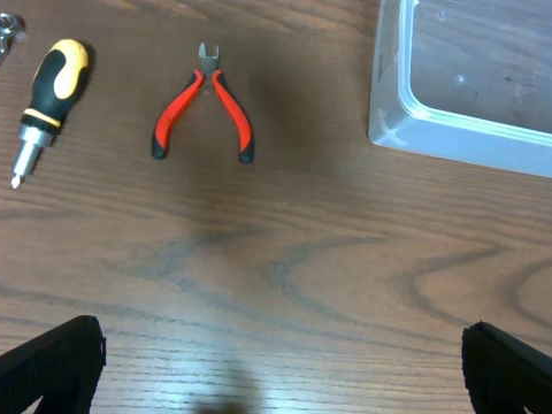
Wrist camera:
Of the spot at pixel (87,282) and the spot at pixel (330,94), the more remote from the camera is the spot at pixel (330,94).
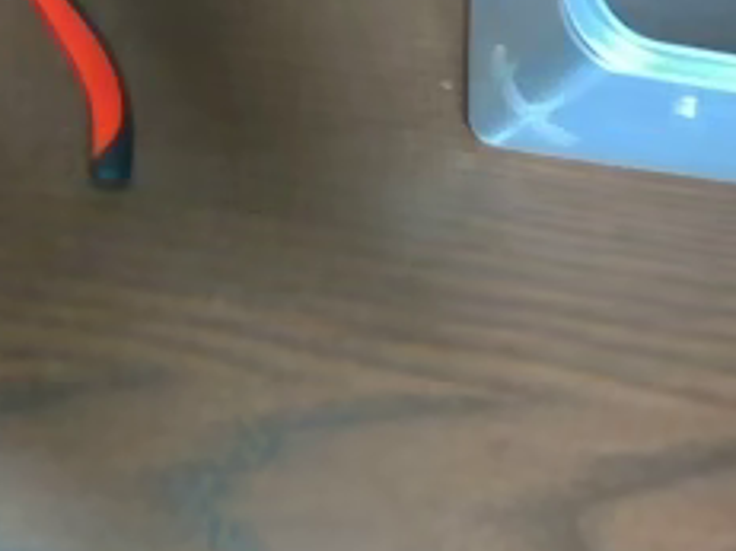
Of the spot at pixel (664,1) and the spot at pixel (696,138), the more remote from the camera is the spot at pixel (664,1).
